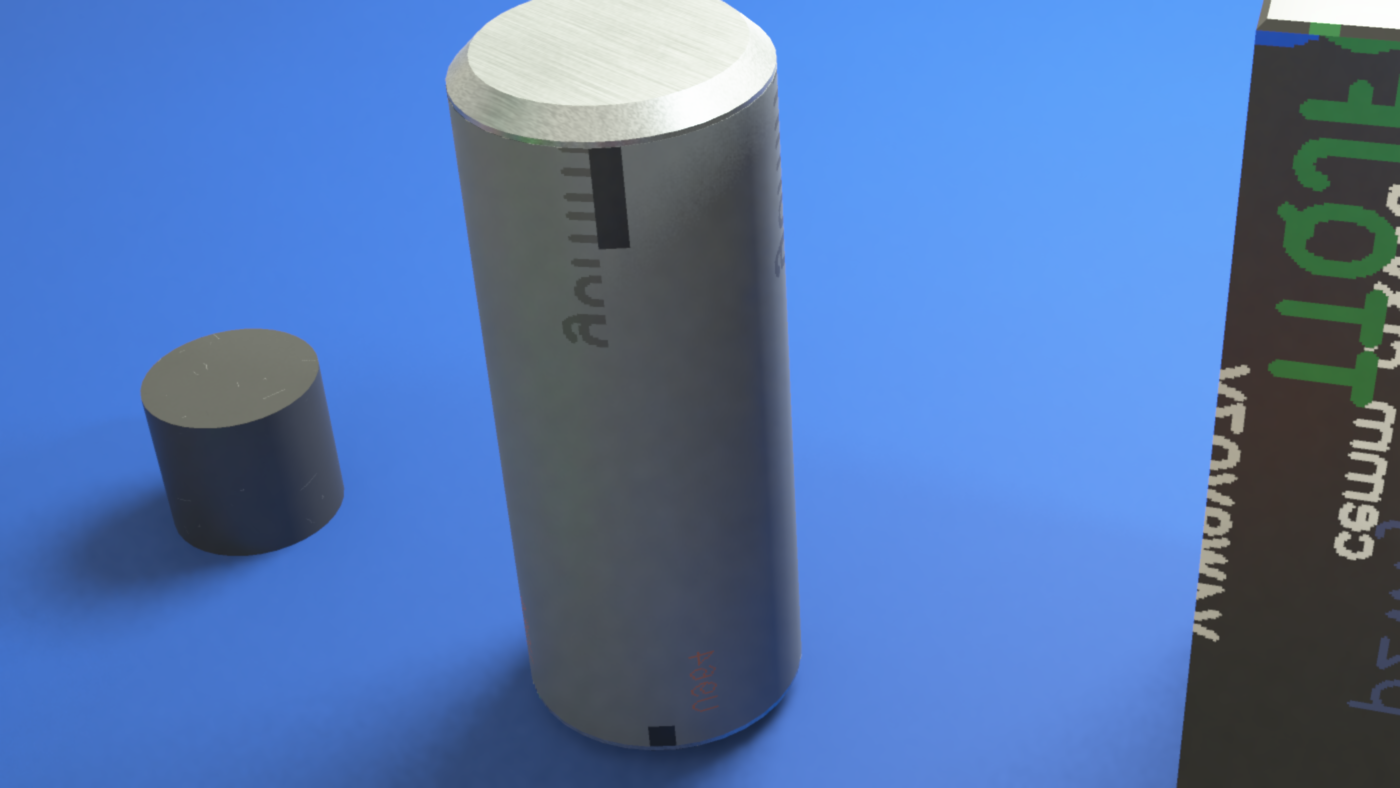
**Question:** Which is nearer in depth, the can seen at (x=637, y=356) or the cylinder seen at (x=244, y=441)?
**Answer:** can

**Question:** Of the two, the spot at (x=1106, y=290) and the spot at (x=15, y=186), which is closest to the camera?
**Answer:** spot at (x=1106, y=290)

**Question:** How much further from the camera does the spot at (x=1217, y=259) appear to be than the spot at (x=481, y=90) (centimetres)?
**Answer:** 19.9

**Question:** Need depth of the spot at (x=1287, y=263) from the camera. Measure in centimetres.
**Answer:** 18.2

**Question:** I want to know how far the spot at (x=1310, y=77) is from the camera. Measure in centimetres.
**Answer:** 17.2

**Question:** What is the distance between the camera and the spot at (x=1363, y=235) (centimetres)?
**Answer:** 17.8

**Question:** For the log: distance between the can seen at (x=637, y=356) and the cylinder seen at (x=244, y=441) (centimetres)?
**Answer:** 12.8

